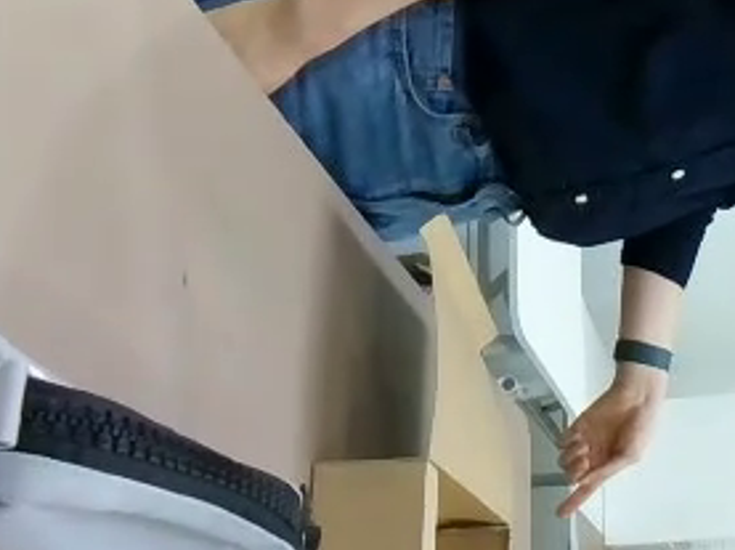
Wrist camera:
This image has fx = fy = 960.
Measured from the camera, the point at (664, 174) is 819 millimetres away.
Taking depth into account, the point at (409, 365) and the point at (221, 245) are 332 millimetres apart.
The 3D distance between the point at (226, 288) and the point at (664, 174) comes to 431 millimetres.
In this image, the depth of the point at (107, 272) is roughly 473 millimetres.
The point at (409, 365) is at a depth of 874 millimetres.
